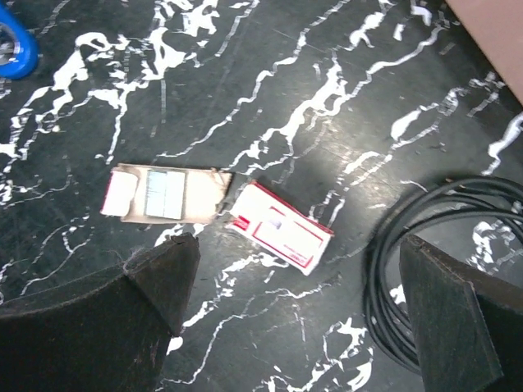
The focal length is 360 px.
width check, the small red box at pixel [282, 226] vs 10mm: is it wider Yes.
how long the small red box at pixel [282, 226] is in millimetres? 67mm.
